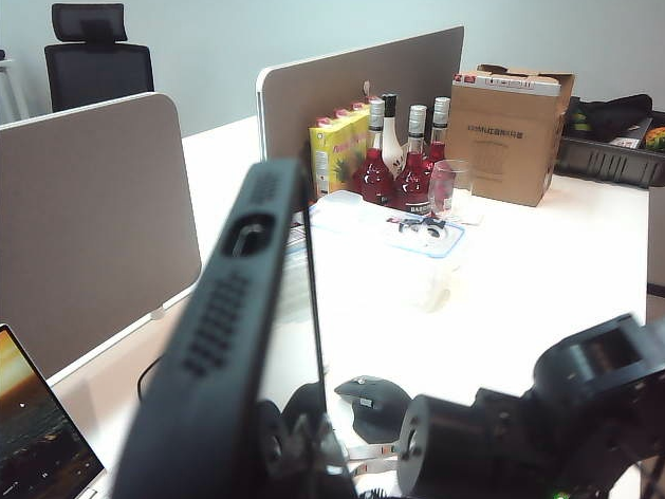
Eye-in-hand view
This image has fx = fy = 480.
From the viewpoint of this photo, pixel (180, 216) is 77.7 centimeters away.
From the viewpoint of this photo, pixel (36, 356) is 62.6 centimeters away.
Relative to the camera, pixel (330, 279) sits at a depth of 87.3 centimeters.
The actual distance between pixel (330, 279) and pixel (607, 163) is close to 93.6 centimeters.
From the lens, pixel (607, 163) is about 132.3 centimeters away.
